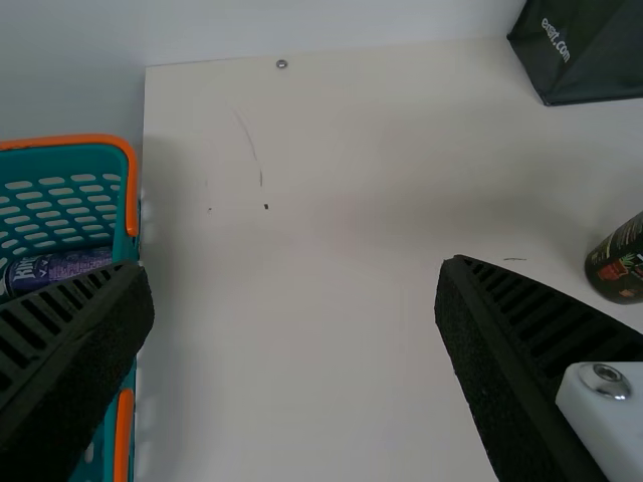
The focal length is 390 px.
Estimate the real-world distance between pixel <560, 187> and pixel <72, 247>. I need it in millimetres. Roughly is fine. 604 millimetres
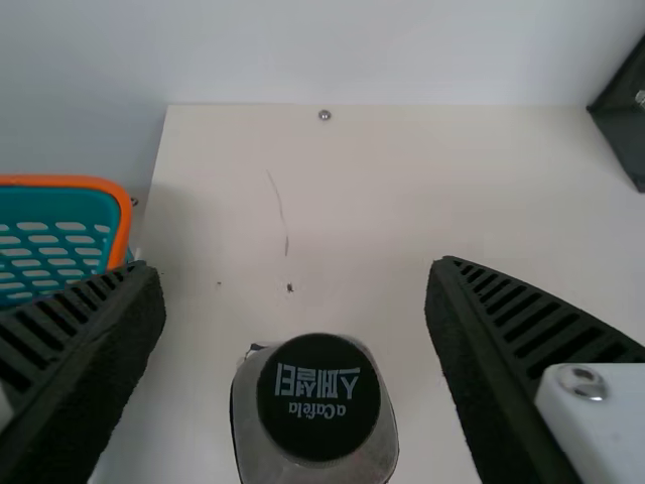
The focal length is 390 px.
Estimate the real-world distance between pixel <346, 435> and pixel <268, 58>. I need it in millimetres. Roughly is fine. 364 millimetres
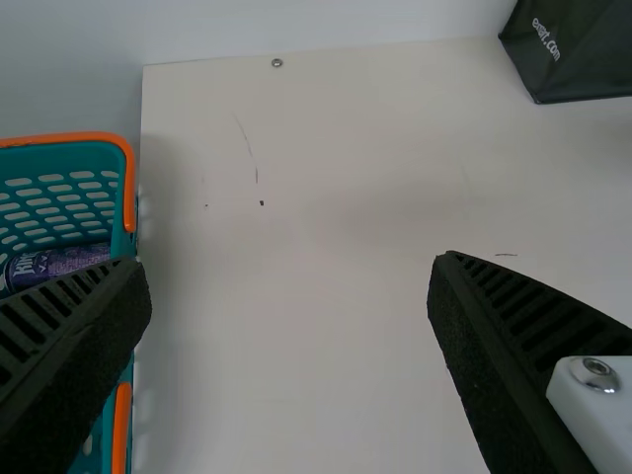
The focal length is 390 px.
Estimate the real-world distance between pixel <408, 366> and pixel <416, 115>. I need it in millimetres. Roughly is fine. 291 millimetres
